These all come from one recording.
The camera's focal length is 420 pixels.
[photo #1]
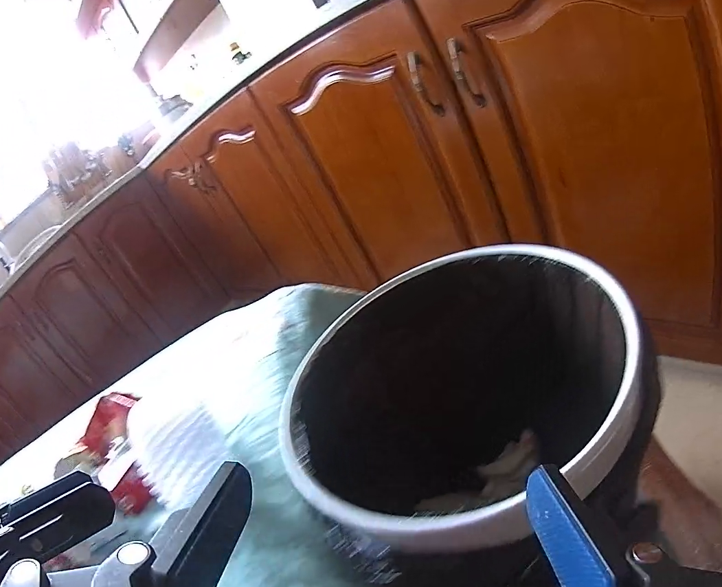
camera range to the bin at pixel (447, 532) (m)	0.134
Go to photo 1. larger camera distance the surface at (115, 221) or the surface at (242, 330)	surface at (115, 221)
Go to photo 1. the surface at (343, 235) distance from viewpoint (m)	0.957
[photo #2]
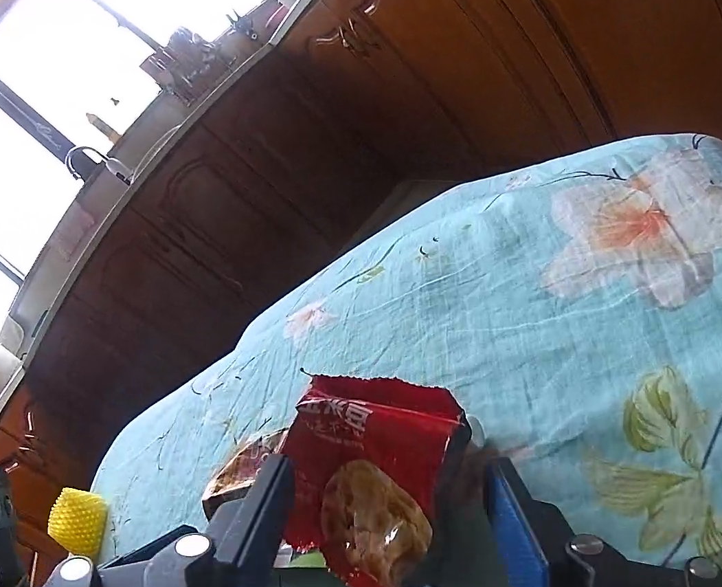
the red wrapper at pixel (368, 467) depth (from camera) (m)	0.118
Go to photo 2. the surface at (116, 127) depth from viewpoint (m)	1.486
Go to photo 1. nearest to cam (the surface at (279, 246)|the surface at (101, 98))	surface at (279, 246)
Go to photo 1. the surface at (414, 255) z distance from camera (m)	0.856
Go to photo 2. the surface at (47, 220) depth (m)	1.519
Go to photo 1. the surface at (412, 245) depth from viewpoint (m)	0.839
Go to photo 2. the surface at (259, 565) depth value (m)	0.077
